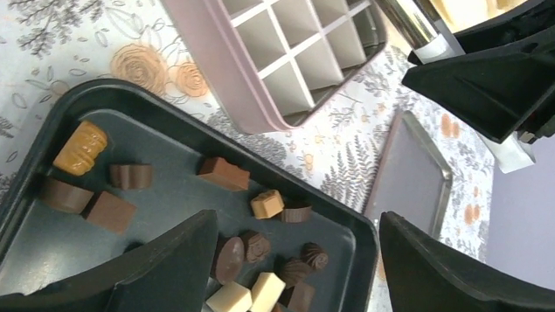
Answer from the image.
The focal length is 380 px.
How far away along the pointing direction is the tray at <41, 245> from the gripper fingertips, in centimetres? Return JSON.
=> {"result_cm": 2.4}
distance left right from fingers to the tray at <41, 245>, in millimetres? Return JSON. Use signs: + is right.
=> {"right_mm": -151}
